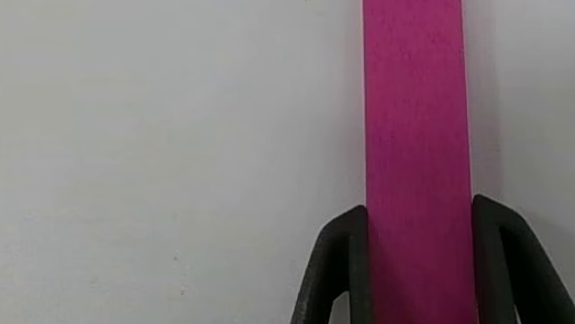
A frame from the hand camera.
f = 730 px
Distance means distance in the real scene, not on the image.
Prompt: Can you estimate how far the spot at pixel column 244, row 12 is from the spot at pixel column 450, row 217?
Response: 58 millimeters

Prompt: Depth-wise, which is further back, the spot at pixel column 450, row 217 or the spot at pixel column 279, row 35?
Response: the spot at pixel column 279, row 35

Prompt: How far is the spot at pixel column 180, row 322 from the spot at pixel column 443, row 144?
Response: 55 millimeters

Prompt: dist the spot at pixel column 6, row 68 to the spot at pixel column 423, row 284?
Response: 90 millimeters

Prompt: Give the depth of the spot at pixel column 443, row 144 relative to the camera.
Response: 124 millimeters

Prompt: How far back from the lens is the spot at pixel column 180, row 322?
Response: 127 millimeters

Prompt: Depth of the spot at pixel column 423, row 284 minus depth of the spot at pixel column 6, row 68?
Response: -31 millimeters

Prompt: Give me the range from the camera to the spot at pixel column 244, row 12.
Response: 146 millimeters

